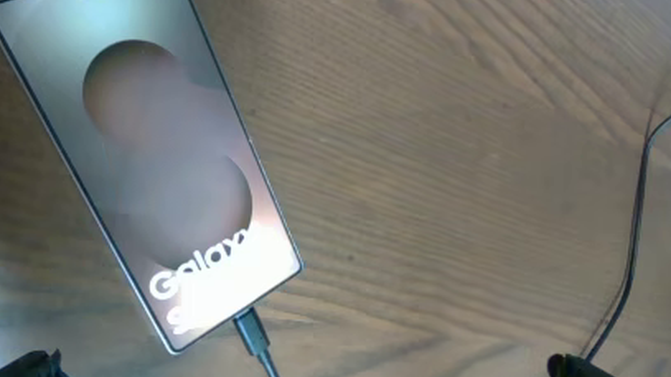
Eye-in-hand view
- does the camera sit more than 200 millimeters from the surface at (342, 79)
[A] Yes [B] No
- [A] Yes
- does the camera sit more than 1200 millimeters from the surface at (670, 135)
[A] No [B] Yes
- [A] No
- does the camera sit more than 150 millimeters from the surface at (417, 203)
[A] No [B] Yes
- [B] Yes
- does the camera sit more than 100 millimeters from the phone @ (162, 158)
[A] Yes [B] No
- [A] Yes
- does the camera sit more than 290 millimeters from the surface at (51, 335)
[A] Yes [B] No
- [B] No
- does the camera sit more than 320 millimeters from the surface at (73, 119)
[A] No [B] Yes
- [A] No
